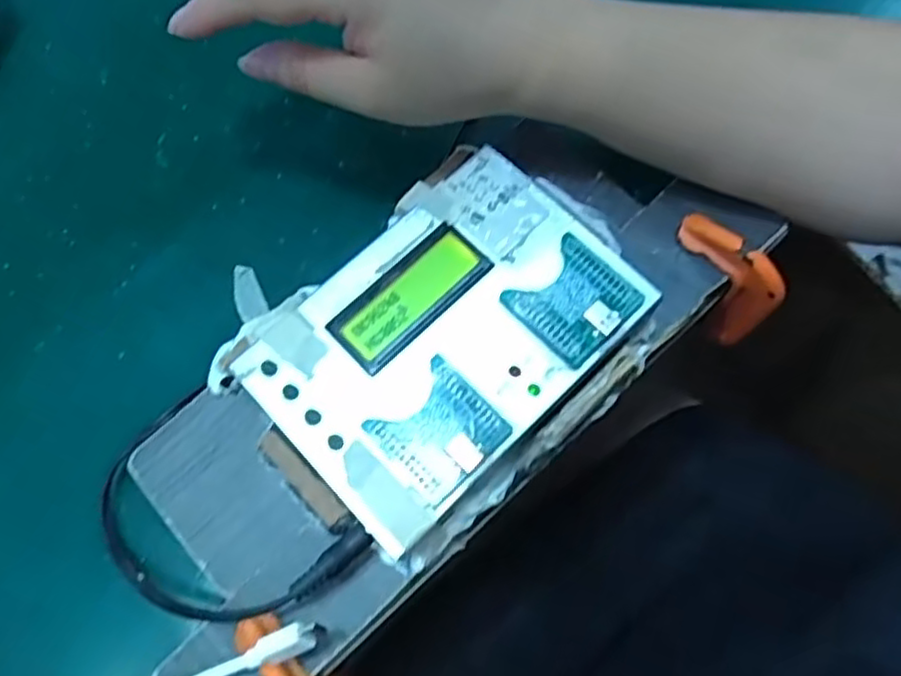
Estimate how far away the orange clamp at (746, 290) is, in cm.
32.4
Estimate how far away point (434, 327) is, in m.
0.274
